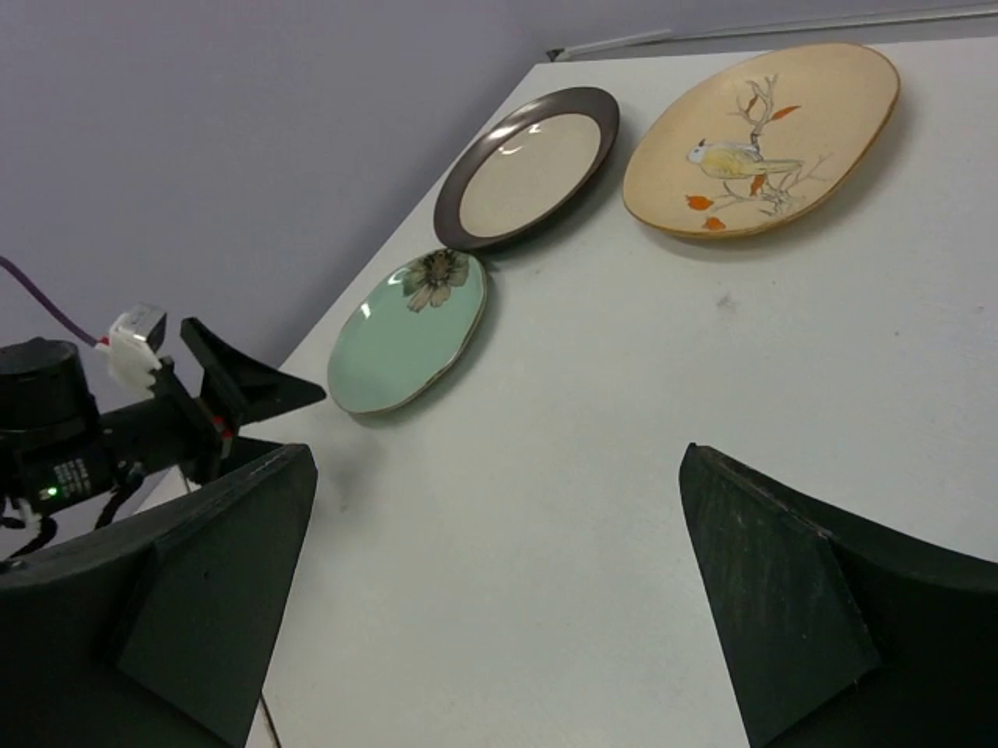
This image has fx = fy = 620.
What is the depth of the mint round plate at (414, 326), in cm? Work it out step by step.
Physical size ~ 19.5 cm
Opposite edges: (337, 402), (477, 262)
Size in the image = sqrt((477 - 337)**2 + (402 - 262)**2) = 198 px
Distance from the camera = focal length * physical size / size in the image = 620 * 19.5 / 198 = 61.1 cm
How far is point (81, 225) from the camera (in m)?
0.632
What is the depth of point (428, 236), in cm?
72.3
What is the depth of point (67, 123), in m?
0.597
